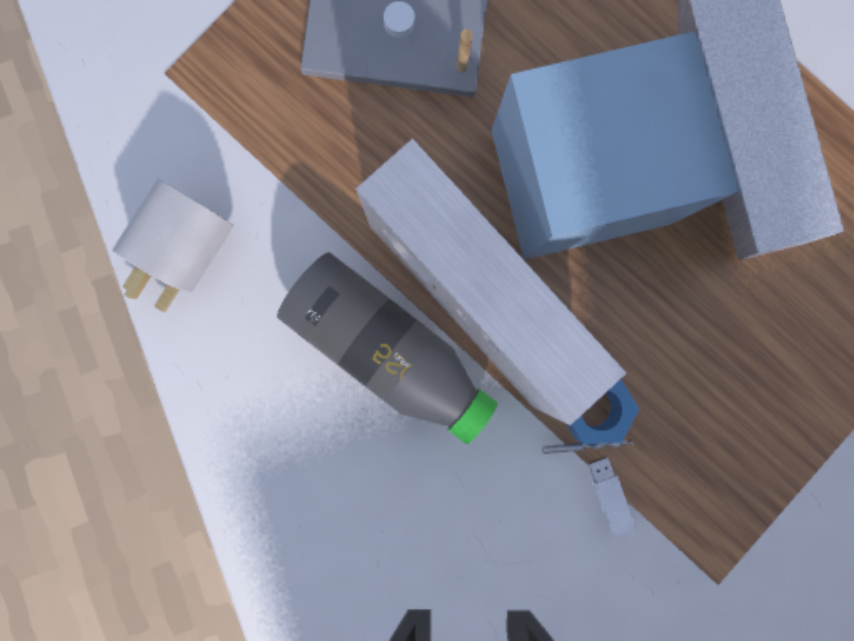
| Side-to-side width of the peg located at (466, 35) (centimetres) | 0.7 |
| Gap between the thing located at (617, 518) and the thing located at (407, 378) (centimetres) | 7.0 |
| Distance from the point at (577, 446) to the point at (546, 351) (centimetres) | 10.9 |
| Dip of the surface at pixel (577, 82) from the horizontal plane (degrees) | 0 |
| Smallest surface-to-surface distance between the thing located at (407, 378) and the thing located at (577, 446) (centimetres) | 4.2 |
